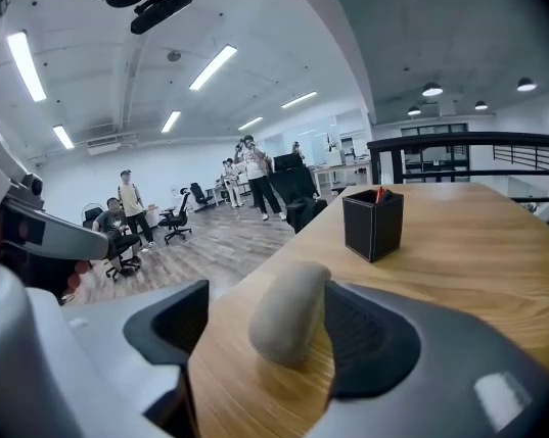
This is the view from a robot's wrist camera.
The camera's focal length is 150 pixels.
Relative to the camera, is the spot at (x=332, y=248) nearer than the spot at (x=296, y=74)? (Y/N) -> Y
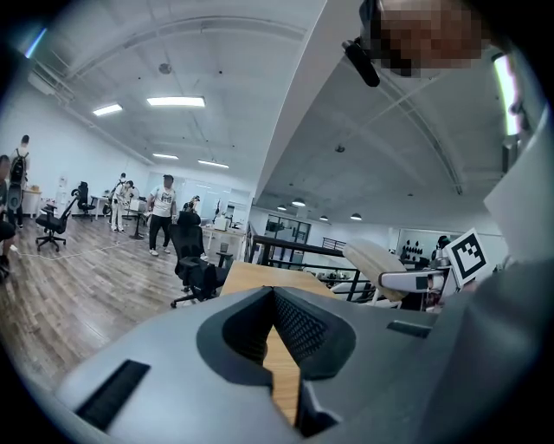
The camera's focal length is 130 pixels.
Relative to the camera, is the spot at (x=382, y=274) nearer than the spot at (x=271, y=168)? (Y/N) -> Y
